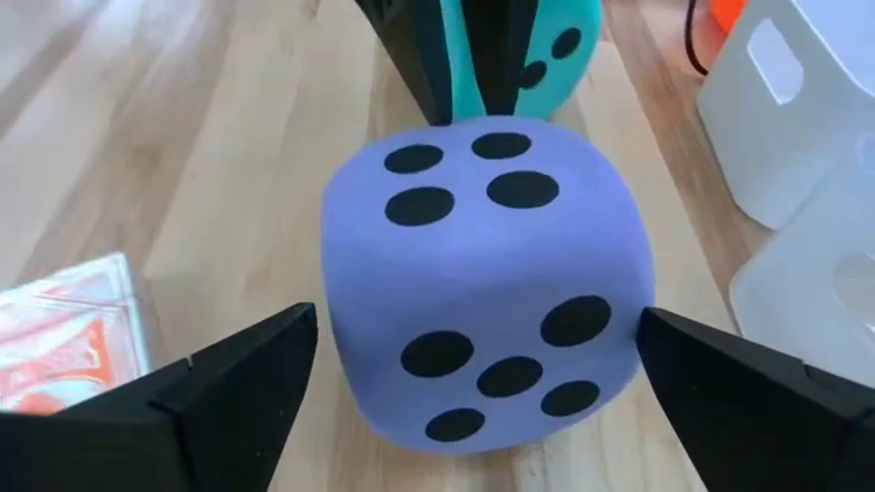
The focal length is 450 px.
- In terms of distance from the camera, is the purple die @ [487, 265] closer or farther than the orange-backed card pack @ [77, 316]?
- closer
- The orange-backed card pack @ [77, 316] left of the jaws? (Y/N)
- Y
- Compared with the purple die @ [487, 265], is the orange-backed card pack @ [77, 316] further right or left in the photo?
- left
